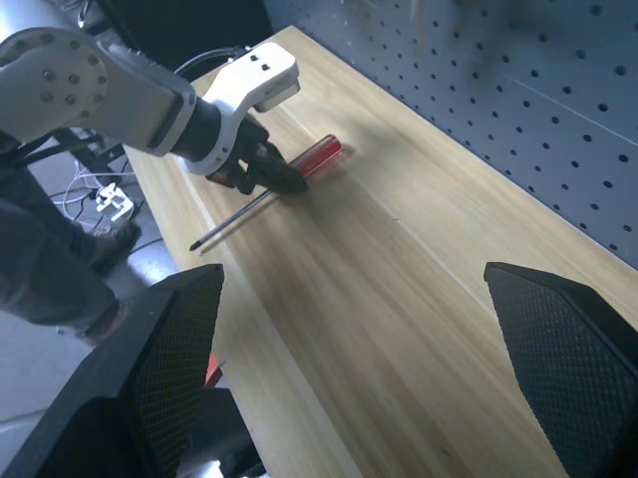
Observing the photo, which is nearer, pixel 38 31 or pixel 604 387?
pixel 604 387

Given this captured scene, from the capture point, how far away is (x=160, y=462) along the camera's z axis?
0.067 m

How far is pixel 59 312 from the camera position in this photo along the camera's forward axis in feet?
3.078

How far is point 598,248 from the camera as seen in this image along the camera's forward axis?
0.284m

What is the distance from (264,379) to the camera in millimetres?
298

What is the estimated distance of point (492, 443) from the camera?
0.242 m

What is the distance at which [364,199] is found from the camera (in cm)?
36.4

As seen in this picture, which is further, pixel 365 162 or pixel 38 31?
pixel 365 162

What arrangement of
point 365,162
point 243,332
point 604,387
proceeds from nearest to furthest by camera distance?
1. point 604,387
2. point 243,332
3. point 365,162

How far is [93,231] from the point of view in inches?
56.23

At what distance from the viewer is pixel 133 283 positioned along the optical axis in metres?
1.307

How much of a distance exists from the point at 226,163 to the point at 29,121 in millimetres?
134

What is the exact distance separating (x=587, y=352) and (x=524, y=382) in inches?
0.89

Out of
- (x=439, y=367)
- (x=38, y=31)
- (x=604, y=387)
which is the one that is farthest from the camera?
(x=439, y=367)

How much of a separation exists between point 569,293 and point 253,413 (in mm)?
261

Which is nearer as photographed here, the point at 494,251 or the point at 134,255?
the point at 494,251

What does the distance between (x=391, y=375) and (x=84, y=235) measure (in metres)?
1.290

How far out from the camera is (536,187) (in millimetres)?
308

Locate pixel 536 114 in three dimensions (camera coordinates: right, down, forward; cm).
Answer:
(15.3, -8.5, 26.7)

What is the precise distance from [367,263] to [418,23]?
20.2 centimetres

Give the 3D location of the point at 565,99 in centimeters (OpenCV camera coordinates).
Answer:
(15.6, -8.6, 24.1)

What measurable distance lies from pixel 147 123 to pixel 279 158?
5.18 inches

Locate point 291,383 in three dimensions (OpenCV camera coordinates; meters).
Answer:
(-0.016, 0.109, 0.291)
